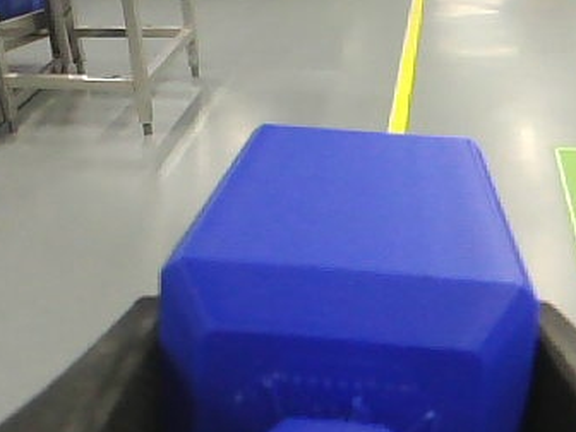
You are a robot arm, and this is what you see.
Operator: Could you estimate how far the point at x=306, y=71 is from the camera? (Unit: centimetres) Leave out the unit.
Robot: 328.2
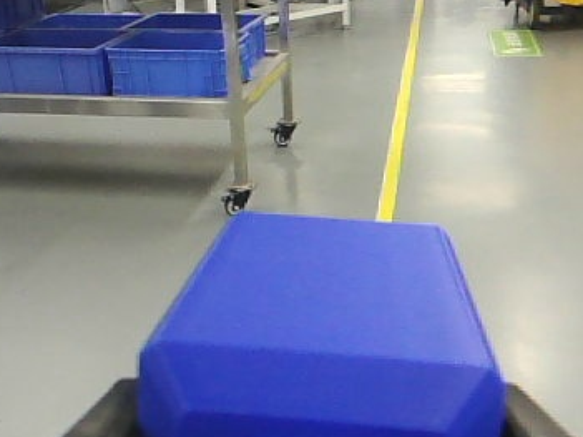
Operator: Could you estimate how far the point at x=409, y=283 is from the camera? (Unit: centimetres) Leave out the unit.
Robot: 12.1
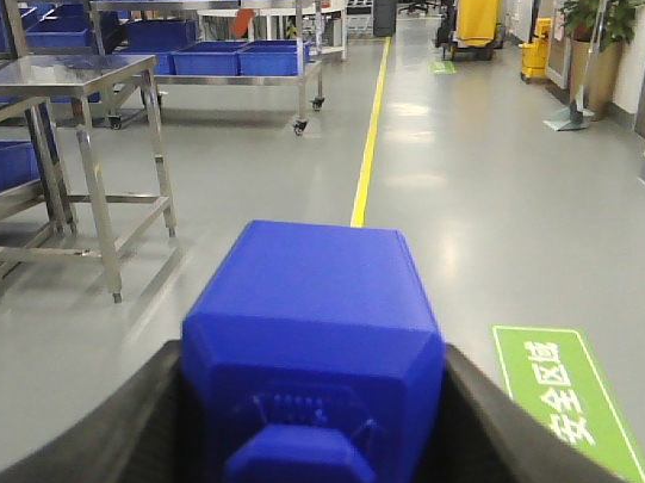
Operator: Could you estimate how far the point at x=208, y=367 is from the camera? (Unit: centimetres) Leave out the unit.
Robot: 9.2
